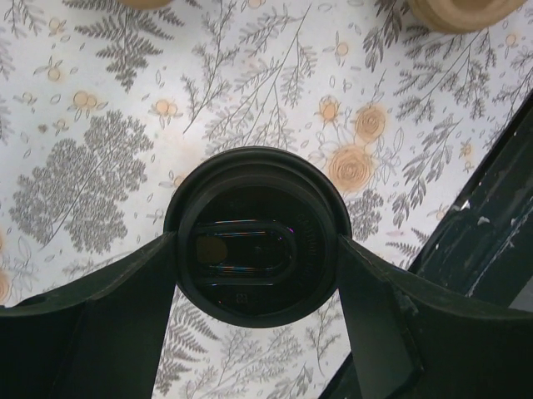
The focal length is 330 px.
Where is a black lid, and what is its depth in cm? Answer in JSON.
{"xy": [258, 218], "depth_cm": 13.8}
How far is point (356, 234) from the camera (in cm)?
30.3
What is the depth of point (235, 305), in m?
0.143
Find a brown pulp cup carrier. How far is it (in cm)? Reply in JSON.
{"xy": [443, 16], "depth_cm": 20.3}
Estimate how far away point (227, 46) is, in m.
0.248
